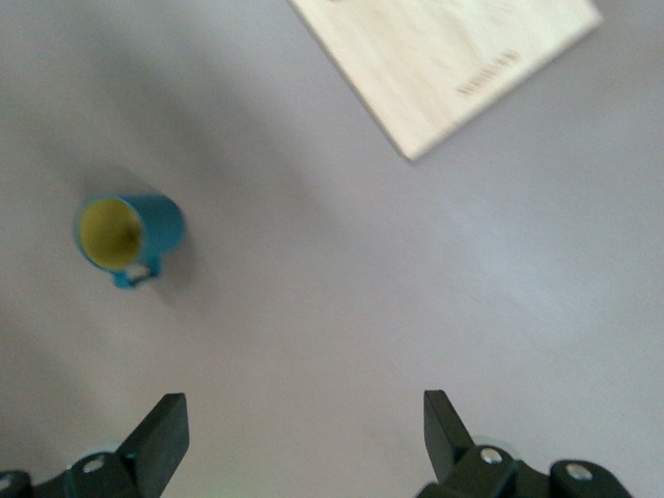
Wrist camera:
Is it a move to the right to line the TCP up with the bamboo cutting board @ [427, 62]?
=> yes
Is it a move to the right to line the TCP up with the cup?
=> no
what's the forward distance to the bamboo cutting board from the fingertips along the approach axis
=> Ignoring sideways offset, the bamboo cutting board is ahead of the fingertips along the gripper's pointing direction by 0.297 m.
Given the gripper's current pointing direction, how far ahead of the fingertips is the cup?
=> Along the tool axis, the cup sits beyond the tool tip by 0.333 m.
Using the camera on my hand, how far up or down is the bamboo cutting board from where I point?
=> Seen from the wrist camera, the bamboo cutting board sits off the gripper axis vertically, at 0.231 m up.
